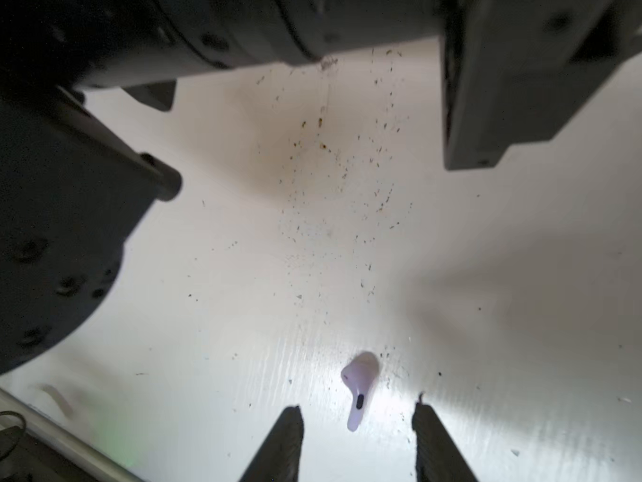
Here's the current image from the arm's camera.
Input: Can you tell how far point (368, 453) is from the camera in millimetres? Just the number.
Output: 159
Input: Can you tell how far point (578, 379) is from the camera in millimetres? Just the number.
Output: 124
Input: Can you tell how far point (214, 310) is from the camera in millimetres? Just the number.
Output: 205
Input: Can you tell how far point (402, 254) is from the camera in millimetres? Just the number.
Output: 159
Input: Can you tell how far point (68, 274) is from the camera in millimetres? Just the number.
Output: 82
Input: Can you tell how far point (331, 182) is from the camera in millimetres? Just the number.
Output: 178
